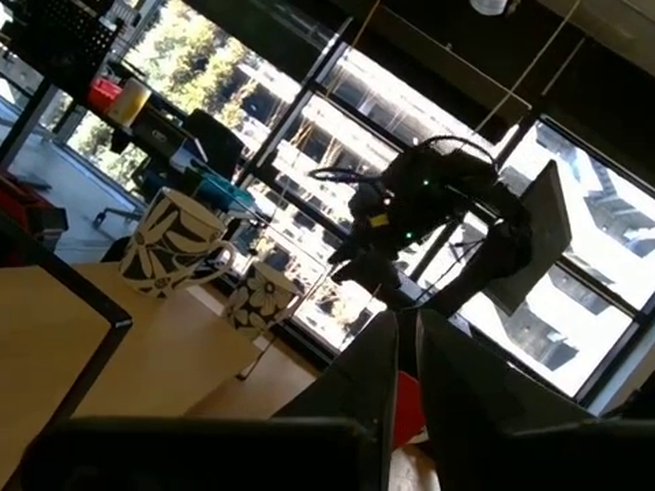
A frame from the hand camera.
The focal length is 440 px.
Of pixel 474,192 and pixel 498,379, the shallower in depth is pixel 498,379.
Out of pixel 288,41 and pixel 124,378, the one further from the camera is pixel 288,41.
Of pixel 57,237 and pixel 317,392, the more distant from the viewpoint is pixel 57,237.
The camera sees pixel 463,115 at a depth of three hundred nine centimetres.
